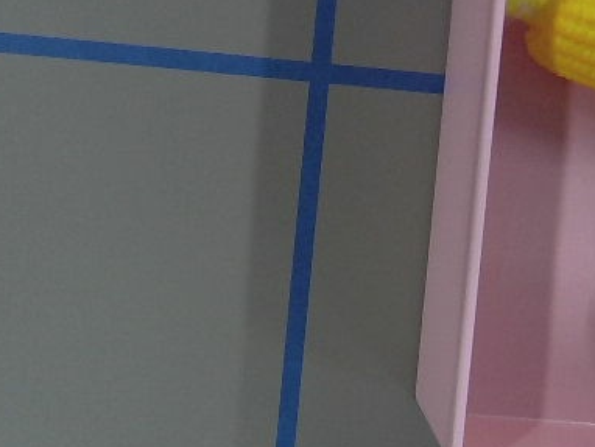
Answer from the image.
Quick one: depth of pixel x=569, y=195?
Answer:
about 38.6 cm
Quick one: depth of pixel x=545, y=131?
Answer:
about 38.6 cm
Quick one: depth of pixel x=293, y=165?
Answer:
about 38.0 cm
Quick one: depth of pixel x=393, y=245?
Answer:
about 38.3 cm
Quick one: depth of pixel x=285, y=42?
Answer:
about 38.0 cm
